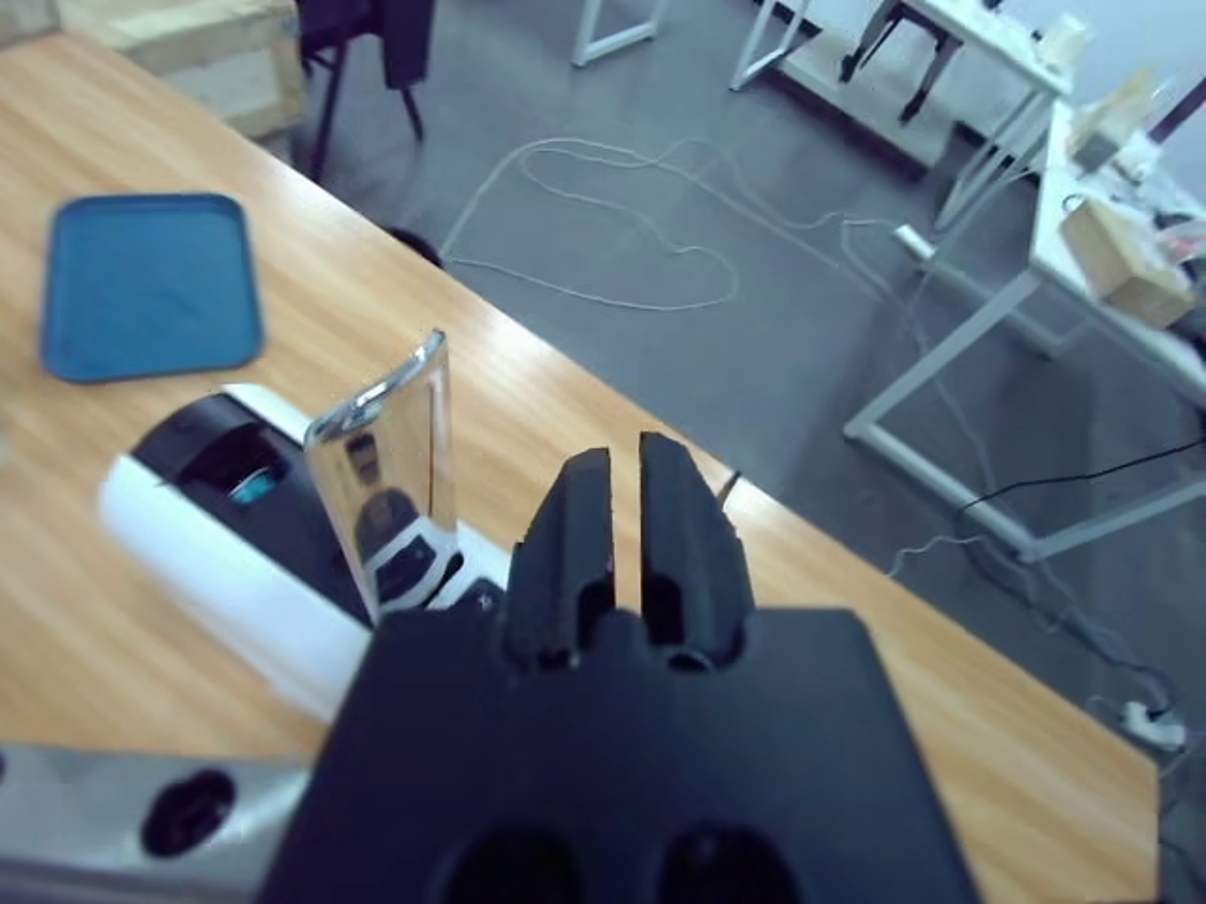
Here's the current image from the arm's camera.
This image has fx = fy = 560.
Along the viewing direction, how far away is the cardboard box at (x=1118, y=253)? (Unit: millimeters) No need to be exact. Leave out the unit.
1147

